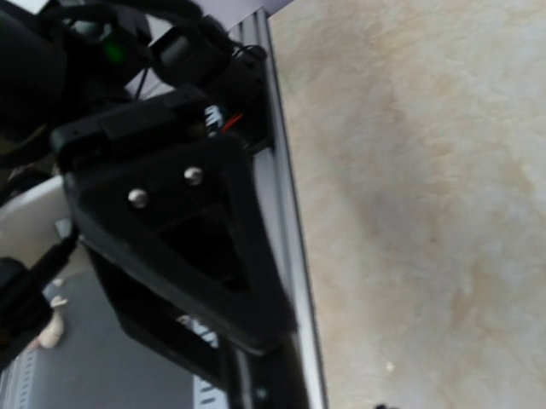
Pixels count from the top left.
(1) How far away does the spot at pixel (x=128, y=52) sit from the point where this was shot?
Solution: 25.5 centimeters.
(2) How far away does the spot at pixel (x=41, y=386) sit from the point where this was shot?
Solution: 53.4 centimeters.
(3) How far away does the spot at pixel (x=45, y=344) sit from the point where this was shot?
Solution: 54.5 centimeters.
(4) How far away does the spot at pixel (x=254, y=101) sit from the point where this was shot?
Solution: 52.5 centimeters.
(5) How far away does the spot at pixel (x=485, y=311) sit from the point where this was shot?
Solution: 26.1 centimeters.
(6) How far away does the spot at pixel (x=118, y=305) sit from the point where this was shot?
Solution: 17.2 centimeters.
